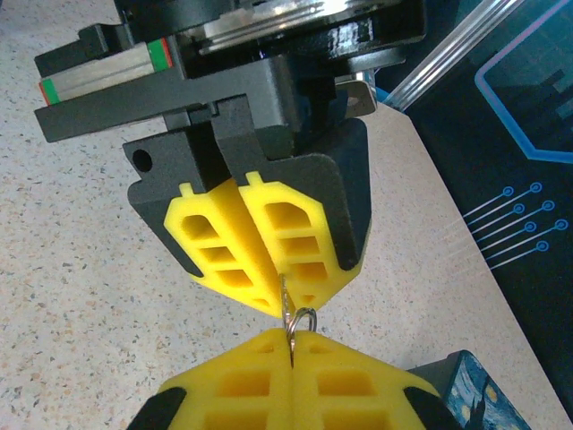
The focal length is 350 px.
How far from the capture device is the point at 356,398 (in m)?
0.060

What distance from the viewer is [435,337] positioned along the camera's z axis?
42.3 cm

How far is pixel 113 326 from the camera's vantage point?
229 mm

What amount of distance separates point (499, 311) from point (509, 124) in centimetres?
34.1

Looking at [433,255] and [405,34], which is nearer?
[405,34]

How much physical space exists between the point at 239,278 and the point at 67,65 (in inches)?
2.99

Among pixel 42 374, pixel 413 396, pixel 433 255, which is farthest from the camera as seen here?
pixel 433 255

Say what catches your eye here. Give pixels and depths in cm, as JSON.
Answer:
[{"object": "key", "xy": [286, 309], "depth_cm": 10.1}]

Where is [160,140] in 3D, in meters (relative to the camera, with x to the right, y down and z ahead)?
(-0.031, -0.019, 0.086)

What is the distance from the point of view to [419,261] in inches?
19.39

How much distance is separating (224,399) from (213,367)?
0.039 feet

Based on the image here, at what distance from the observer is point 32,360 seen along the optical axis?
7.73 inches

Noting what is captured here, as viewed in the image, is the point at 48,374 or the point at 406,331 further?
the point at 406,331

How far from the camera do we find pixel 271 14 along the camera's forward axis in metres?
0.070

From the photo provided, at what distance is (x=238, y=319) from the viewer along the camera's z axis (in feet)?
0.932

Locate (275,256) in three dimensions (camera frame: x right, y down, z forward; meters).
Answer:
(-0.004, 0.011, 0.100)

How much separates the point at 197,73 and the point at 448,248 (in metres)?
0.571

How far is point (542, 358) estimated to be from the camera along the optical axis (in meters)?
0.553
